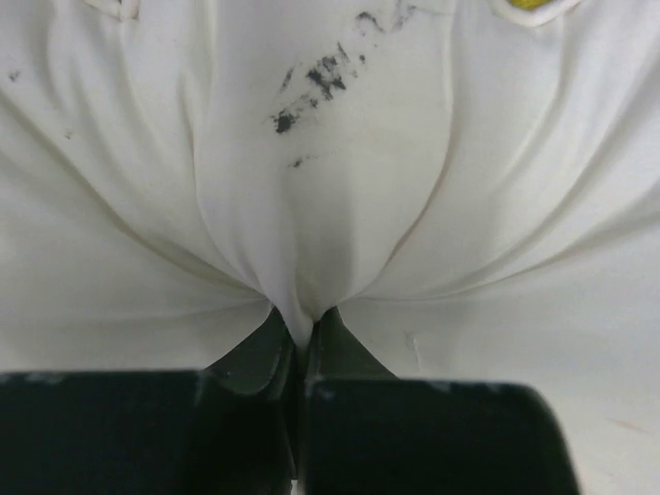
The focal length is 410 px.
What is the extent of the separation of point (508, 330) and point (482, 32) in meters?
0.11

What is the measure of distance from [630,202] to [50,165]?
202 mm

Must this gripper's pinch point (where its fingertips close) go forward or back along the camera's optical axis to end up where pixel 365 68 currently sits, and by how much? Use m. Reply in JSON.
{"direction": "back", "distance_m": 0.027}

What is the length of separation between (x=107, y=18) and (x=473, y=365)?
18.0cm

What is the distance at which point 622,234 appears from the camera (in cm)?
15.4

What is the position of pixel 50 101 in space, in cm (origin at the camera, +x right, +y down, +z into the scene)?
(-8.6, -4.7, 12.4)

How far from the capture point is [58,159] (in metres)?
0.13

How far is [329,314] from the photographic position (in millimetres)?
116

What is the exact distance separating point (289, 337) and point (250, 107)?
0.07m

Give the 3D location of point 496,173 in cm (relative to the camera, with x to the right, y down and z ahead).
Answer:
(5.7, -2.7, 13.7)

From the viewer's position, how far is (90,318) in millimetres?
153

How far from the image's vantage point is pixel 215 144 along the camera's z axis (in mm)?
127

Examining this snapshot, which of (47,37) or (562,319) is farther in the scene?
(562,319)

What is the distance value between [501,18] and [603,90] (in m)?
0.04

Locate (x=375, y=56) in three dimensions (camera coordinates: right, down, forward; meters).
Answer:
(0.015, -0.059, 0.122)

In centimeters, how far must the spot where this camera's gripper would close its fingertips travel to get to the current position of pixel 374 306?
2.3

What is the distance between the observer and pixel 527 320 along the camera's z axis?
0.16 m

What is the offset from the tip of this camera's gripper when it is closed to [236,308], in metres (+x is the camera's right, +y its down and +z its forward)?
(-0.029, 0.004, 0.003)

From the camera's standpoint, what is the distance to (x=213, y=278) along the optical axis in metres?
0.15

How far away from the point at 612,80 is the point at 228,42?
126mm

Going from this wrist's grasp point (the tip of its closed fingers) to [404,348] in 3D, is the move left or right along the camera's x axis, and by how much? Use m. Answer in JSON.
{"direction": "right", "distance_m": 0.035}

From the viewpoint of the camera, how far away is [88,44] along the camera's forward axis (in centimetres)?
12.0

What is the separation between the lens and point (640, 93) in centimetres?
13.5

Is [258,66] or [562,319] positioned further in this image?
[562,319]
